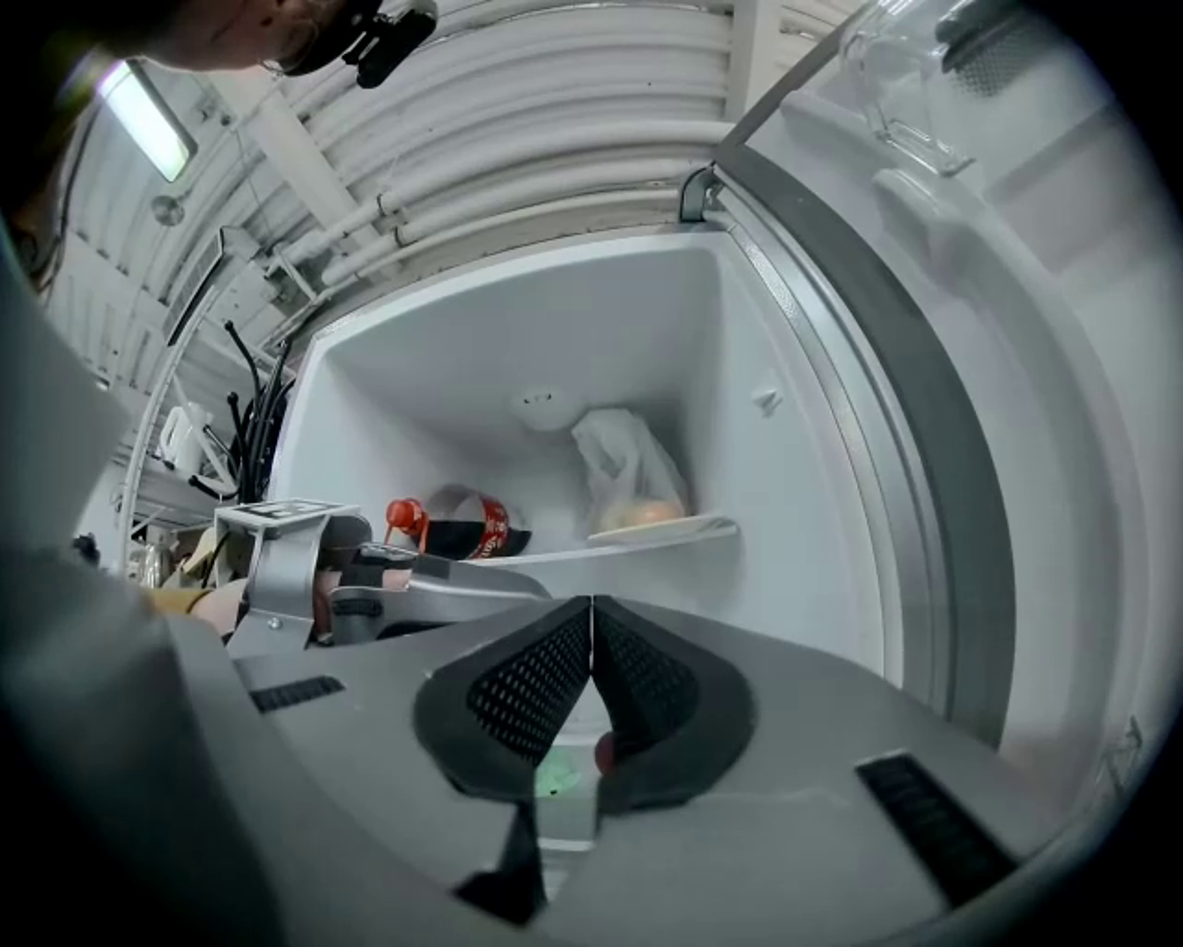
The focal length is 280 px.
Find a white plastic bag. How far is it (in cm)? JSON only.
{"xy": [634, 481], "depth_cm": 39.0}
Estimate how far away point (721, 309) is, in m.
0.222
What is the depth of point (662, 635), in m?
0.070
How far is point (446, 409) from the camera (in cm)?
36.7
